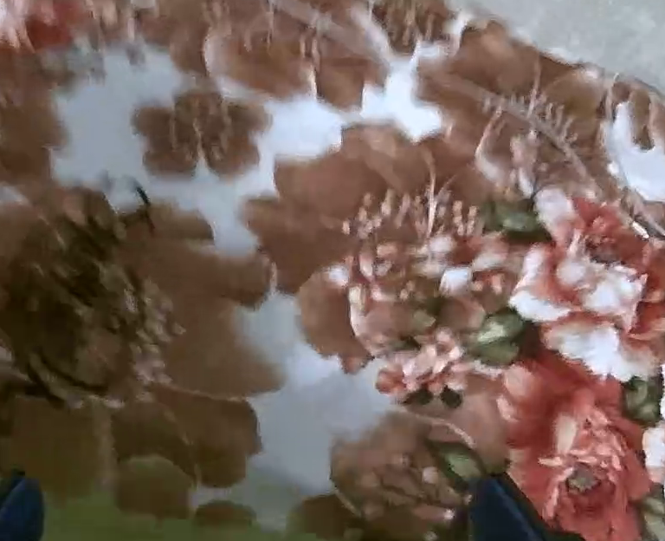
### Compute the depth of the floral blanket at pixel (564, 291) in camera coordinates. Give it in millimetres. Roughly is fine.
In this image, the depth of the floral blanket at pixel (564, 291) is roughly 346 mm.

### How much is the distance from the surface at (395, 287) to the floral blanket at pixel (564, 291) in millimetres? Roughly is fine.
A string stretched from the surface at (395, 287) to the floral blanket at pixel (564, 291) would measure 127 mm.

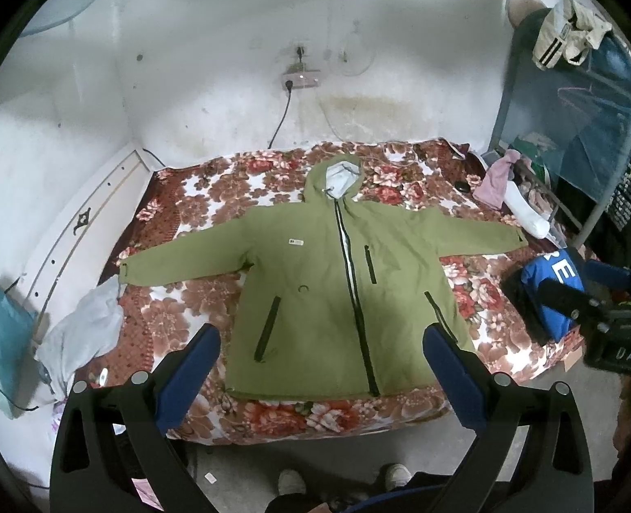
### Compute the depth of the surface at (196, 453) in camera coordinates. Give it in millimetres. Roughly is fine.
In this image, the depth of the surface at (196, 453) is roughly 811 mm.

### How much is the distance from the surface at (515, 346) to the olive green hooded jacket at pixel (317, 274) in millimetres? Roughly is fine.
A string stretched from the surface at (515, 346) to the olive green hooded jacket at pixel (317, 274) would measure 687 mm.

